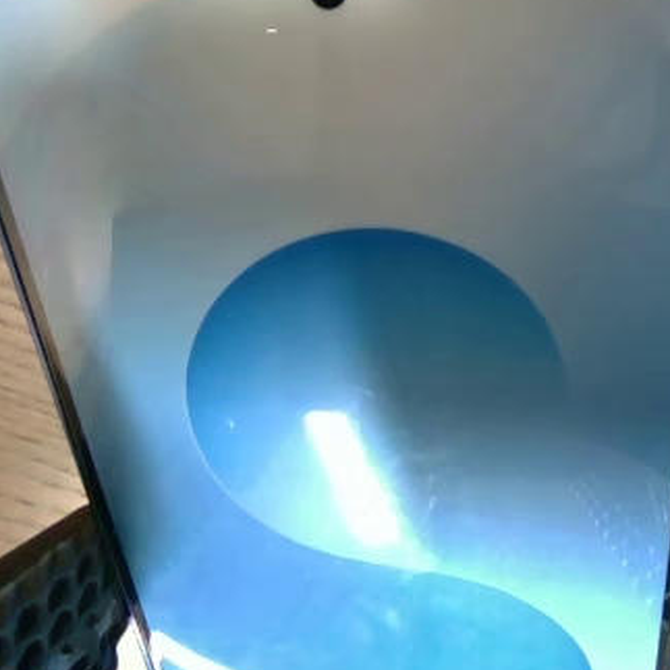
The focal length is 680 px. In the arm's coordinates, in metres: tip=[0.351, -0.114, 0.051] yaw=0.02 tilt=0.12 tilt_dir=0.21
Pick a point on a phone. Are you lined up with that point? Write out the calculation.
Phone: at (353, 152)
Spot straight below the gripper: (378, 548)
Gap right in the picture ≈ -0.003 m
Gap up in the picture ≈ 0.056 m
Picture right, in the arm's axes = (cos(yaw), sin(yaw)) = (cos(0.02), sin(0.02)) = (1.000, 0.020)
Picture up, in the arm's axes = (-sin(yaw), cos(yaw)) = (-0.020, 1.000)
Move = gap right × picture right + gap up × picture up = -0.003 × (1.000, 0.020) + 0.056 × (-0.020, 1.000) = (-0.004, 0.056) m
Goal = tip + move = (0.351, -0.114) + (-0.004, 0.056) = (0.347, -0.058) m
Distance to move = √((-0.004)² + 0.056²) = 0.056 m
Lined up (within 0.02 m)? 0.056 ≥ 0.02, so no
